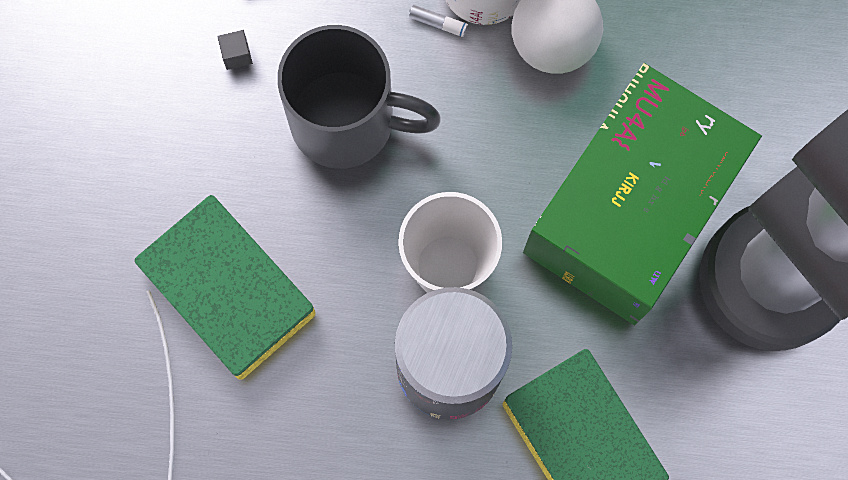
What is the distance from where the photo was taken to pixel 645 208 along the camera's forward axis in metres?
0.853

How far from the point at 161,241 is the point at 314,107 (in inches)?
5.97

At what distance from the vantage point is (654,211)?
853 mm

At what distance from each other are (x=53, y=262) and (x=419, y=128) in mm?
282

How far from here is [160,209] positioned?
922 mm

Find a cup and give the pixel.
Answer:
(450,241)

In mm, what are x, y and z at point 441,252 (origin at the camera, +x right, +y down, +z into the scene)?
(13, 9, 912)

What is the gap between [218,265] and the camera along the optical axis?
885 millimetres

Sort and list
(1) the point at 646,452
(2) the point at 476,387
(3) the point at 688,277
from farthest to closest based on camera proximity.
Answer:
(3) the point at 688,277 → (1) the point at 646,452 → (2) the point at 476,387

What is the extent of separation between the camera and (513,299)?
908 mm

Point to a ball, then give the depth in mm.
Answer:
(557, 33), 890 mm

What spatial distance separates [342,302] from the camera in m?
0.907

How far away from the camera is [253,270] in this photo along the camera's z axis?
0.885 m

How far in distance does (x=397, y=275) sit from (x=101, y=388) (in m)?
0.224

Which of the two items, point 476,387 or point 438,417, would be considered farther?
point 438,417

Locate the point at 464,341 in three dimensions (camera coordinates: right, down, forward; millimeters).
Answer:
(25, 64, 790)

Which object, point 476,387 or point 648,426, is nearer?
point 476,387

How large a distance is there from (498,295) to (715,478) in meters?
0.198

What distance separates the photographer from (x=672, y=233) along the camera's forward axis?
84.9cm
